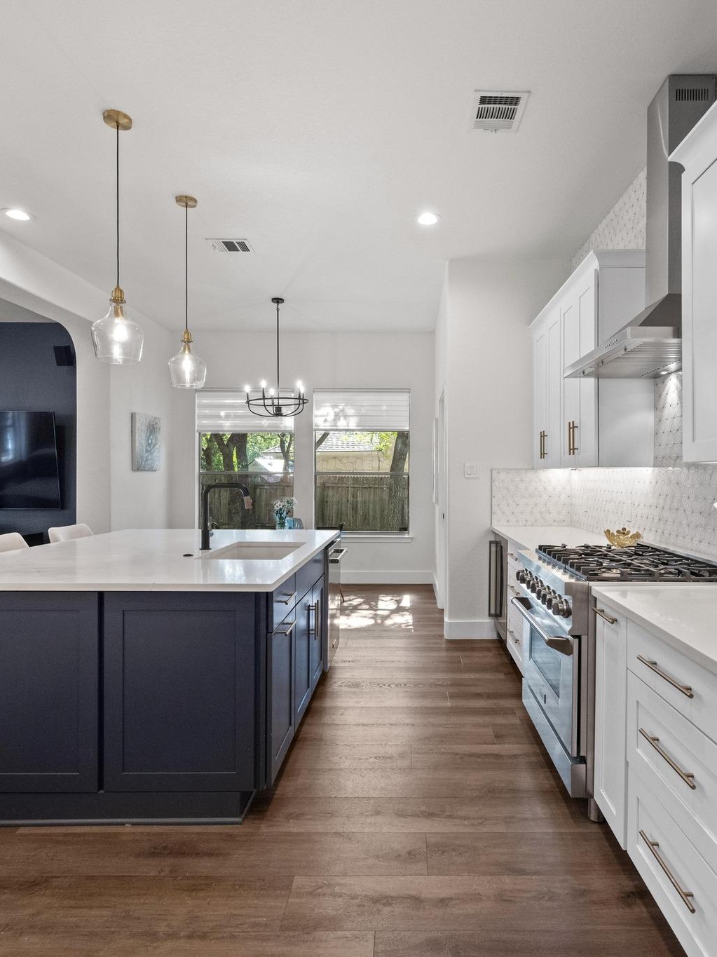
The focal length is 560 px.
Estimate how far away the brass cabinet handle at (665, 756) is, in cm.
149.9
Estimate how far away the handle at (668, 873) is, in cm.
151.4
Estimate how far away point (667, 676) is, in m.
1.482
